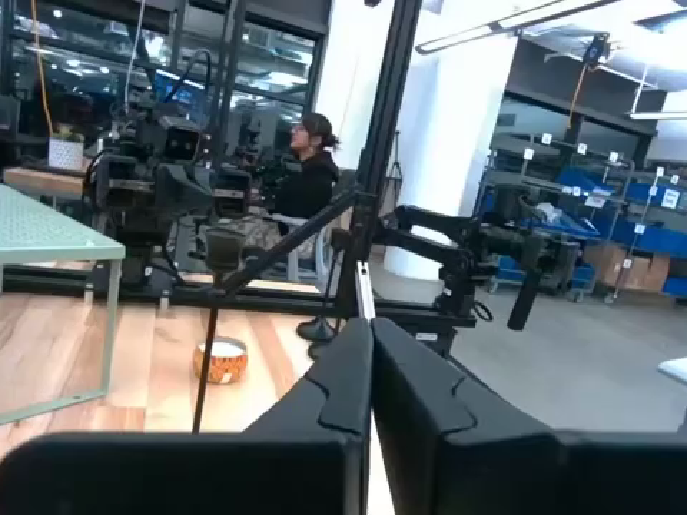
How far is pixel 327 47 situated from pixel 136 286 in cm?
365.7

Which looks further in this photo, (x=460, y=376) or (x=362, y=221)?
(x=362, y=221)

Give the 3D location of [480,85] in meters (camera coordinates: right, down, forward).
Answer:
(1.126, -1.428, 3.873)

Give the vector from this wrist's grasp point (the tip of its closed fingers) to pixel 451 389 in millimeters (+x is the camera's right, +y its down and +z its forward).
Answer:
(10, 0, -40)

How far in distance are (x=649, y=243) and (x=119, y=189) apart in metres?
5.506

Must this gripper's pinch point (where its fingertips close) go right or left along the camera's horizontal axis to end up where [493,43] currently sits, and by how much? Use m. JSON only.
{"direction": "right", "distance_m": 1.217}

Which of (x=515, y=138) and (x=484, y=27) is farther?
(x=515, y=138)

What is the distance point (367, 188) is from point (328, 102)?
3419 mm

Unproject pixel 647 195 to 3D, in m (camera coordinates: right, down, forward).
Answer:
(3.135, -0.642, 4.852)

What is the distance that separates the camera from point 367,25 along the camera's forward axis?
12.613 feet

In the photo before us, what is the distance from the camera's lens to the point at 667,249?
4.832 meters

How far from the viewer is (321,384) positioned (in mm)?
71

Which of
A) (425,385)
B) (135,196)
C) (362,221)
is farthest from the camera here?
(362,221)

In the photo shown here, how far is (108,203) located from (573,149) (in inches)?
198.58

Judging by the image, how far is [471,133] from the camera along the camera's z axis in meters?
3.950

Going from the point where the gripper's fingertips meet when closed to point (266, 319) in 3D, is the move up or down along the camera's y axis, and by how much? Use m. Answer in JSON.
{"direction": "down", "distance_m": 0.078}

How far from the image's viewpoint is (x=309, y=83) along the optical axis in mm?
3985

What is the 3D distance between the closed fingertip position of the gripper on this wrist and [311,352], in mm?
546

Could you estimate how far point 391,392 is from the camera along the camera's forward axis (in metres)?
0.082

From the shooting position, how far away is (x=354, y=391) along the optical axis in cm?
7.0

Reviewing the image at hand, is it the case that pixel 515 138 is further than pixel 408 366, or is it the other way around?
pixel 515 138

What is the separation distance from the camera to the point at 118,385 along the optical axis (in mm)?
451

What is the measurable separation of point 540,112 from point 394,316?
4.489 metres

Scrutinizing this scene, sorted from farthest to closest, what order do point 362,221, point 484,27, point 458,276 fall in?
point 484,27 > point 458,276 > point 362,221

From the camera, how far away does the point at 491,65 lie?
386.3 cm

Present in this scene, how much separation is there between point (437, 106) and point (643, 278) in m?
2.878

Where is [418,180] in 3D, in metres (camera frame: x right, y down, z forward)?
(0.667, -0.685, 4.187)
